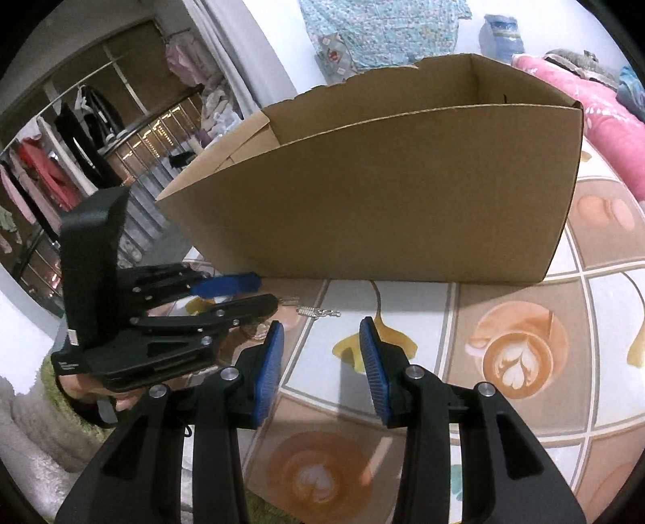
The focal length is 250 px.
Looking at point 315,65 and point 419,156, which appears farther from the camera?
point 315,65

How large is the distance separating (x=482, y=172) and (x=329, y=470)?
0.535 ft

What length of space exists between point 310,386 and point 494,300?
127 millimetres

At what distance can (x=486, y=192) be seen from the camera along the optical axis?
84mm

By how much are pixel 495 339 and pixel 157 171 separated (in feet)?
8.830

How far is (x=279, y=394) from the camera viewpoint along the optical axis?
146mm

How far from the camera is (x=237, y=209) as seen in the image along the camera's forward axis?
149 mm

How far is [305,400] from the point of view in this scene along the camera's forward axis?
5.39 inches

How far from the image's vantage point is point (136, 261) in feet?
6.229

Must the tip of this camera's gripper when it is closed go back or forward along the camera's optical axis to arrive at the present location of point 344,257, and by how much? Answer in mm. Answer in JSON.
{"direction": "forward", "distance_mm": 30}

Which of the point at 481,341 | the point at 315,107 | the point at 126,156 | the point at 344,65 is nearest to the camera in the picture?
the point at 481,341

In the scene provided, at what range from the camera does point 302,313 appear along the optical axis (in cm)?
18.2

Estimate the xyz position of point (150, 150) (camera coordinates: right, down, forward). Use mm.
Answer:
(-1673, -1153, 1834)

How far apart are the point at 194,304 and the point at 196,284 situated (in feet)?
0.269

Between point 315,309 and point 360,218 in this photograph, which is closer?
point 360,218

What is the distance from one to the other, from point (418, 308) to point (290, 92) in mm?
1877

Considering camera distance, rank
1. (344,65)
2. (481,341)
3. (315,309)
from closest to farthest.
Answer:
(481,341), (315,309), (344,65)

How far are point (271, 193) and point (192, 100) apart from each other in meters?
2.855

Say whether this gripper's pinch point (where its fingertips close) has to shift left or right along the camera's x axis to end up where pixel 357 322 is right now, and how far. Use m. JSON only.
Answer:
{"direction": "right", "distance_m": 0.024}

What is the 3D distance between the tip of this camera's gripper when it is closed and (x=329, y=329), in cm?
3.6

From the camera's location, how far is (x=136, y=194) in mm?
1824

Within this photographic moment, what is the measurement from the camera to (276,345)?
0.102 meters

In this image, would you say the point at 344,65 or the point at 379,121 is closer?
the point at 379,121

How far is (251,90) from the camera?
1.456m

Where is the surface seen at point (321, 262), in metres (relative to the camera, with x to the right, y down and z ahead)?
(0.001, -0.003, 0.173)

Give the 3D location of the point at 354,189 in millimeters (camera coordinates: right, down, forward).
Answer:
(16, -36, 110)

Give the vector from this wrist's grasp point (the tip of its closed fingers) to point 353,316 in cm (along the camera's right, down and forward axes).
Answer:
(2.1, -0.3, 3.4)
